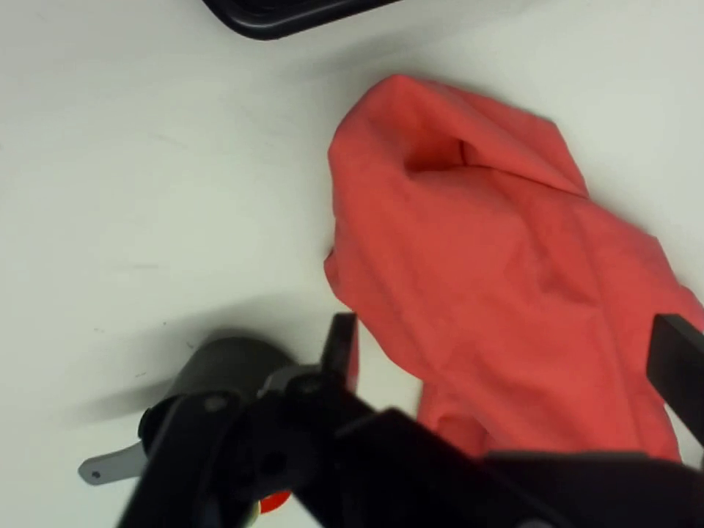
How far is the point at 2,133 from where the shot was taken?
0.400 meters

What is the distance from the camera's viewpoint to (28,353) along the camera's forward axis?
48.7 centimetres

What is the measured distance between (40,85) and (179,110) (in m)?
0.092

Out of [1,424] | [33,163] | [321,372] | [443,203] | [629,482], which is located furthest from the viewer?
[1,424]

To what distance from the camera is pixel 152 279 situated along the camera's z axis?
445mm

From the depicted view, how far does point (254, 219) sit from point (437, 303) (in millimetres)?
157

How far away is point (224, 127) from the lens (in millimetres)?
384

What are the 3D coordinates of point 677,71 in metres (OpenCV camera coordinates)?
(0.216, -0.128, 0.342)

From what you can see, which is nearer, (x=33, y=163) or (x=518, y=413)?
(x=518, y=413)

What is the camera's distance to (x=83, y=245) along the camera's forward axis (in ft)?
1.427

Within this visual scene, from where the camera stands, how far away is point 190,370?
41.8 centimetres

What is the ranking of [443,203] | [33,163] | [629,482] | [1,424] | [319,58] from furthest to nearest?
[1,424] → [33,163] → [319,58] → [443,203] → [629,482]

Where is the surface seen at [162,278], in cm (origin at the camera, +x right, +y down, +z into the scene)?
(-15.0, 1.1, 44.3)

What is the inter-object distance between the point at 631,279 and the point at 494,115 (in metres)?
0.147

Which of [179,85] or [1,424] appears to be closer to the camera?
[179,85]

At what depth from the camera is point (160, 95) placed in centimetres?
37.8

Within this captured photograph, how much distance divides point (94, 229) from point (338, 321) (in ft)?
1.125

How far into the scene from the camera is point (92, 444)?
53.1 cm

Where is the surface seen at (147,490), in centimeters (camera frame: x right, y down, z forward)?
(-3.2, 3.6, 8.9)

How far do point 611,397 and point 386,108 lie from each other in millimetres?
251

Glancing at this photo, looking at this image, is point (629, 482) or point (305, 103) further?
point (305, 103)

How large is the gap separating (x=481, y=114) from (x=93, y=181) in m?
0.283

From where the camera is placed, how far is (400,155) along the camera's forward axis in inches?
13.02
